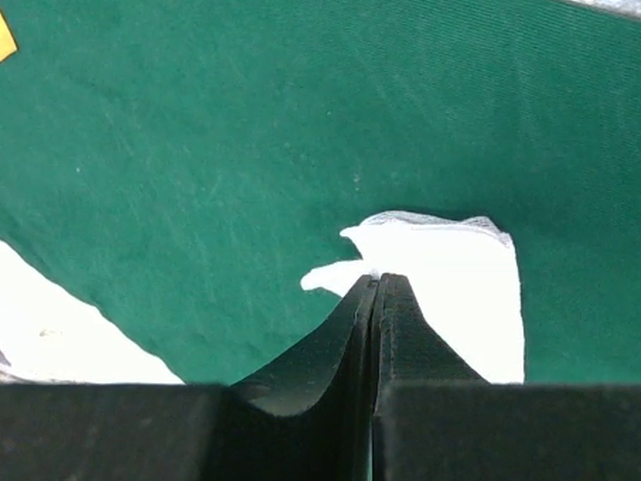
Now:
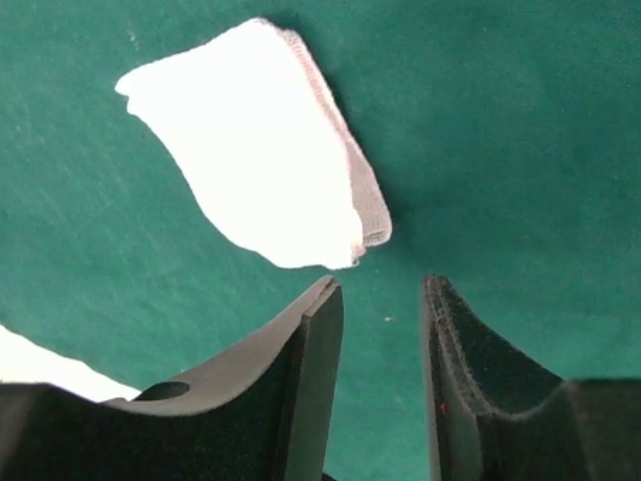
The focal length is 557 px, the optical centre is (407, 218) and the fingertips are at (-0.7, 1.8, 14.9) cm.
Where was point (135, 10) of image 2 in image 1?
[370, 163]
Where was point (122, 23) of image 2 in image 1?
[352, 166]
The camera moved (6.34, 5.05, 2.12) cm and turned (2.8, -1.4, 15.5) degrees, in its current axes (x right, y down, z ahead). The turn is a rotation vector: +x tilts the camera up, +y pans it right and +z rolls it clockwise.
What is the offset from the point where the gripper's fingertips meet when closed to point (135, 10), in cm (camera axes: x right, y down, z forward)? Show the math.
Match in image 1: (370, 163)
Lens distortion: small
With the camera's turn undone = (370, 163) rotated by (-2.8, 1.4, -15.5) degrees = (374, 200)
Parallax in x = 374 - 135 = 239 px
Pixels from centre = 374 - 407 = -33 px
Depth = (focal length * move right - pixels from centre * move ahead) / parallax = (557 * 6.34 - (-33) * 2.12) / 239 = (3531.38 - (-69.96)) / 239 = 3601.34 / 239 = 15.1 cm
Right of the camera = (x - centre x) * depth / focal length = (135 - 407) * 15.1 / 557 = -7.4 cm
Down from the camera = (y - centre y) * depth / focal length = (10 - 218) * 15.1 / 557 = -5.6 cm
Offset = (right, down, depth) - fingertips = (-7.4, -5.6, 15.1) - (-0.7, 1.8, 14.9) = (-6.7, -7.4, 0.2) cm
Between the fingers? no
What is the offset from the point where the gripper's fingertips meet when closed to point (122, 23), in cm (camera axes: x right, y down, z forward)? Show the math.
Match in image 1: (352, 166)
Lens distortion: small
With the camera's turn undone = (352, 166) rotated by (-2.8, 1.4, -15.5) degrees = (358, 208)
Parallax in x = 358 - 122 = 236 px
Pixels from centre = 358 - 407 = -49 px
Depth = (focal length * move right - pixels from centre * move ahead) / parallax = (557 * 6.34 - (-49) * 2.12) / 236 = (3531.38 - (-103.88)) / 236 = 3635.26 / 236 = 15.4 cm
Right of the camera ~ -8.0 cm
Down from the camera ~ -5.5 cm
Offset = (right, down, depth) - fingertips = (-8.0, -5.5, 15.4) - (-0.7, 1.8, 14.9) = (-7.3, -7.3, 0.5) cm
Between the fingers? no
